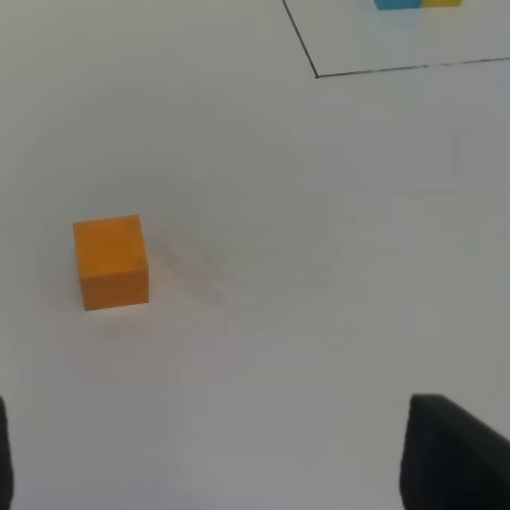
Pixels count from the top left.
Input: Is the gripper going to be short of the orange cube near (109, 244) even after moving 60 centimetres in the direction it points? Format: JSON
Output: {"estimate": false}
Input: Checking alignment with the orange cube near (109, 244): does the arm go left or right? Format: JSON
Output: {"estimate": "left"}
